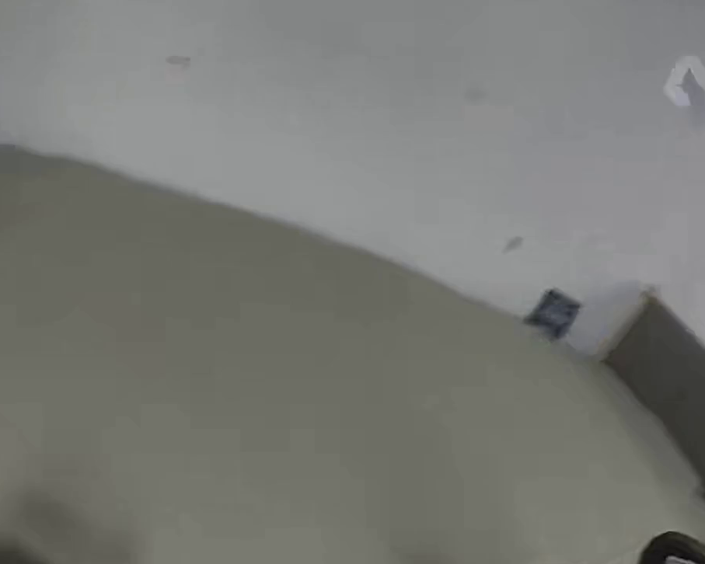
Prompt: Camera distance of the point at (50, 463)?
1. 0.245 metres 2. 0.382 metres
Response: 1

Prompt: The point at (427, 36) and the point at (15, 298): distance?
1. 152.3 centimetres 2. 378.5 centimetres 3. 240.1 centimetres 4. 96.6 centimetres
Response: 4

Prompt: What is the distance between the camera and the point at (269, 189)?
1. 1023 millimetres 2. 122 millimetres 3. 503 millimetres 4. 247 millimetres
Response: 1

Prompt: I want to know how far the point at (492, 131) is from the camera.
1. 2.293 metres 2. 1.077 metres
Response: 2

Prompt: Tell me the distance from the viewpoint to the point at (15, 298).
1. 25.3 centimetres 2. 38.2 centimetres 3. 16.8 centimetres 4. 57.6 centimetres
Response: 2

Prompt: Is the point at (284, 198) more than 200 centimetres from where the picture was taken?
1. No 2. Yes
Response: 1

